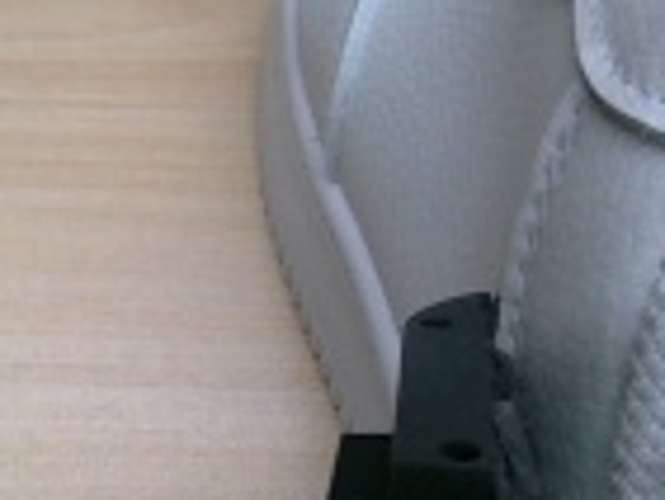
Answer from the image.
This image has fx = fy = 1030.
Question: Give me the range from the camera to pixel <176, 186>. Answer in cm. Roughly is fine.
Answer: Close to 19 cm.

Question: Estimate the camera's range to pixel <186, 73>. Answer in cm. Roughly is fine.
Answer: It's about 21 cm away.

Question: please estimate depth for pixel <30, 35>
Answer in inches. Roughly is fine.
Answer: Somewhere near 8 in.

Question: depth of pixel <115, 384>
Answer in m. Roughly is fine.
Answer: Approximately 0.17 m.

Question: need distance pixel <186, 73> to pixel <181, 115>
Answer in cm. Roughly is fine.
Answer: ~1 cm

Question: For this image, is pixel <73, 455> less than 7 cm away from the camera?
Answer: no

